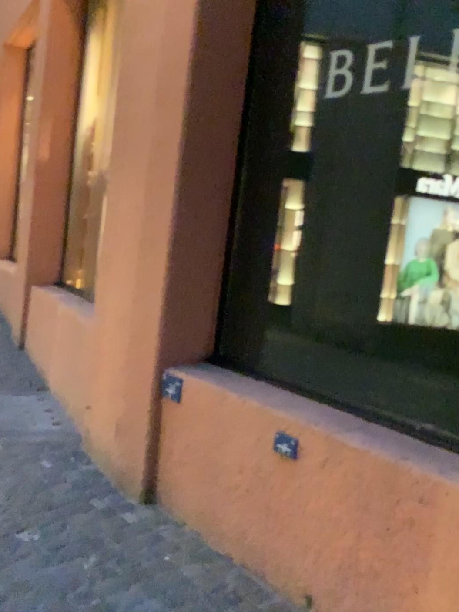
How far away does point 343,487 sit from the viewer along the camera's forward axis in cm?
225

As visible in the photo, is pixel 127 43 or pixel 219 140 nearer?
pixel 219 140

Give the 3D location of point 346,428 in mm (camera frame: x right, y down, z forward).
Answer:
(402, 422, 2356)

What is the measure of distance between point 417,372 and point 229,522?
0.98 metres

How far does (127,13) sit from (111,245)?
4.15ft

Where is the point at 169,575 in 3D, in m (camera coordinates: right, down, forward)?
(-0.22, 1.00, 2.54)

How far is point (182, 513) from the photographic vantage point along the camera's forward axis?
9.73ft

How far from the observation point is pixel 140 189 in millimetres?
3211

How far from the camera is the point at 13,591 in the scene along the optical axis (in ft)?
7.70

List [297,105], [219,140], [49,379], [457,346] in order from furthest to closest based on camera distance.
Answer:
[49,379] → [219,140] → [297,105] → [457,346]

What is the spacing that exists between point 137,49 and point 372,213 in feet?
5.29

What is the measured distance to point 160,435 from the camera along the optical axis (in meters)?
3.11

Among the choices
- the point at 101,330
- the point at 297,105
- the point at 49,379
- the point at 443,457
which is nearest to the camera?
the point at 443,457

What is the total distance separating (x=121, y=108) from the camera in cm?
351

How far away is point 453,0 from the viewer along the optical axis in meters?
2.32

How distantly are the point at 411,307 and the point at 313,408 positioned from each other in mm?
512

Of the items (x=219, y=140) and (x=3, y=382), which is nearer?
(x=219, y=140)

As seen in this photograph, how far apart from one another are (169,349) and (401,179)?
4.24ft

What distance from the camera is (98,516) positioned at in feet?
9.75

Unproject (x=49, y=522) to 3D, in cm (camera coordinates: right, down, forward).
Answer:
(-76, 92, 287)

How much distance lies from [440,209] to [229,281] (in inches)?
45.9

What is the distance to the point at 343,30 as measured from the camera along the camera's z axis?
271cm

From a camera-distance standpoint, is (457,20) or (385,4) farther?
(385,4)
